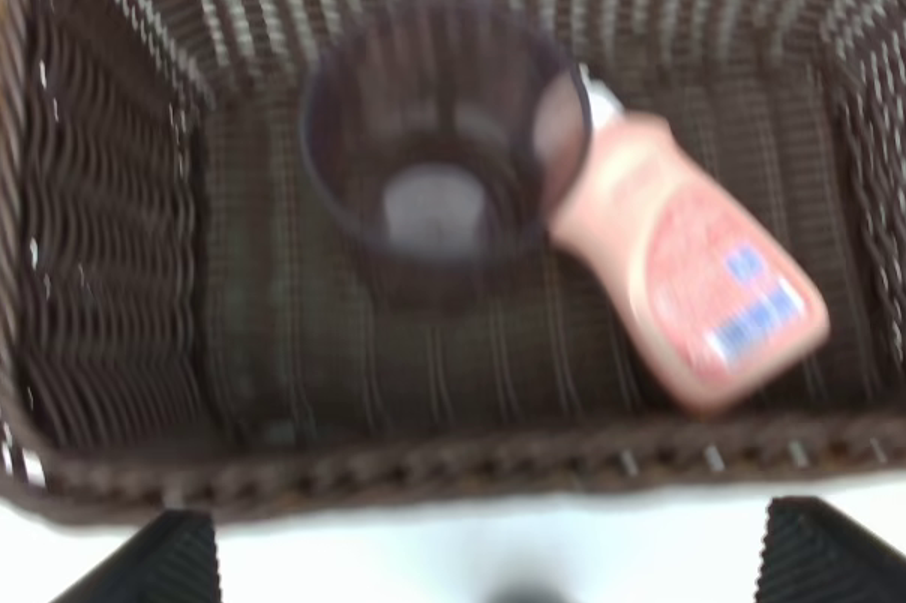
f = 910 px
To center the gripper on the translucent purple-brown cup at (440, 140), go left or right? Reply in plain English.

Pretty sure it's left.

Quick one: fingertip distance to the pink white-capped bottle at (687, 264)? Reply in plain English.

The gap is 14.6 cm.

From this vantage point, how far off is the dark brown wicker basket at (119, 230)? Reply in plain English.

That's 26.8 cm.

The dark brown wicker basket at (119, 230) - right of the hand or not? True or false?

false

